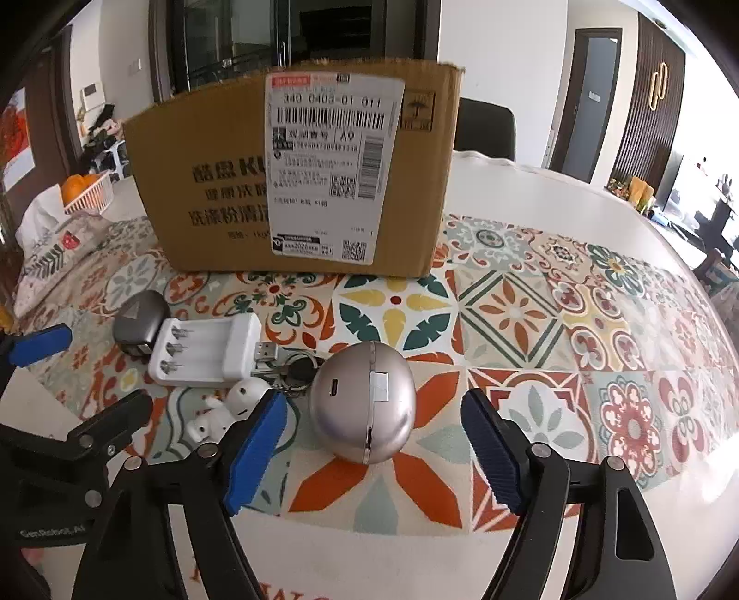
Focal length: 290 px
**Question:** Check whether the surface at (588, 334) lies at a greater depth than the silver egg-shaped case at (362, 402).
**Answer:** yes

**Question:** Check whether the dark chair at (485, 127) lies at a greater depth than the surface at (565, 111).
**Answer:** no

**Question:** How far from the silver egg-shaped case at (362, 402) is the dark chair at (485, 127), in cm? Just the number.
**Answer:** 74.9

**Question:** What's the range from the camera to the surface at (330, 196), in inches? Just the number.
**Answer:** 6.5

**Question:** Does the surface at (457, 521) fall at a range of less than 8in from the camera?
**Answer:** yes

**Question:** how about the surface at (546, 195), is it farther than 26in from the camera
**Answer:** no

